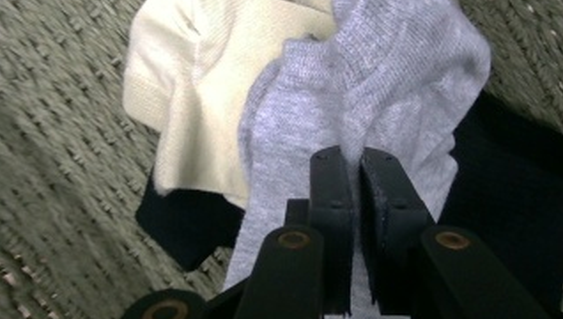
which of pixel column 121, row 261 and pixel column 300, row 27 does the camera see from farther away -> pixel column 121, row 261
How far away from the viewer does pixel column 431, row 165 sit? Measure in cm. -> about 13.1 cm
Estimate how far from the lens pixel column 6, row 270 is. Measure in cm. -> about 18.8 cm
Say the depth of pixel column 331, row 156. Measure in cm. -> about 10.6 cm
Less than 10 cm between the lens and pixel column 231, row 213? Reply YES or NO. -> NO
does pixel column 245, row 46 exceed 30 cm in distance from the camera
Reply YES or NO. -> NO
